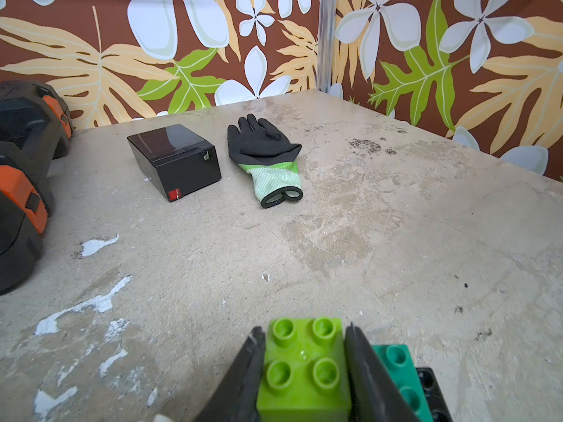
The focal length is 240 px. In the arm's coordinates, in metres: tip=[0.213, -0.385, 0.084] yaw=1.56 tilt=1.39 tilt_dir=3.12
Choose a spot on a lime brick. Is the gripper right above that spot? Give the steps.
Lime brick: at (305, 393)
Where the gripper would land: (308, 341)
Gap right in the image ≈ -0.002 m
Gap up in the image ≈ -0.018 m
Image right, in the arm's axes = (cos(yaw), sin(yaw)) = (cos(1.56), sin(1.56)) = (0.011, 1.000)
Image up, in the arm's axes = (-sin(yaw), cos(yaw)) = (-1.000, 0.011)
Move = gap right × image right + gap up × image up = -0.002 × (0.011, 1.000) + (-0.018) × (-1.000, 0.011) = (0.018, -0.002) m
New position = tip + move = (0.213, -0.385) + (0.018, -0.002) = (0.231, -0.387) m
Length of the move = √(0.018² + (-0.002)²) = 0.018 m
Lined up (within 0.02 m)? 0.018 < 0.02, so yes
